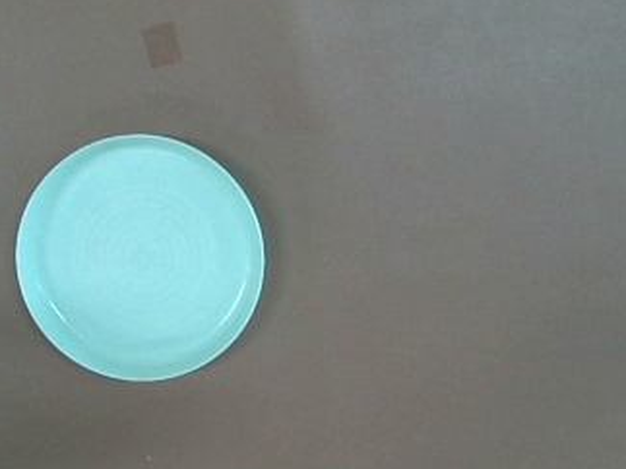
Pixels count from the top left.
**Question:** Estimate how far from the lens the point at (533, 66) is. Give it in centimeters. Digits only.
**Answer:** 57.1

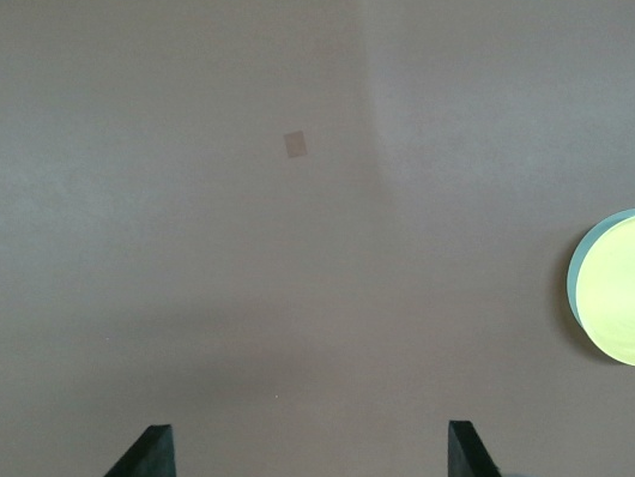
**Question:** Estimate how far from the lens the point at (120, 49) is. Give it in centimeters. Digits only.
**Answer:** 58.2

